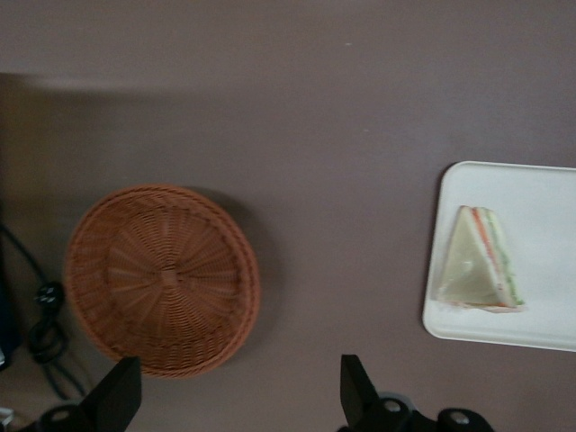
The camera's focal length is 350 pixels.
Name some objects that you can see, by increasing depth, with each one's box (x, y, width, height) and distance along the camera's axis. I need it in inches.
1. white tray: [423, 162, 153, 189], 19.4 in
2. wrapped sandwich: [436, 206, 88, 106], 20.0 in
3. brown wicker basket: [65, 184, 195, 194], 21.4 in

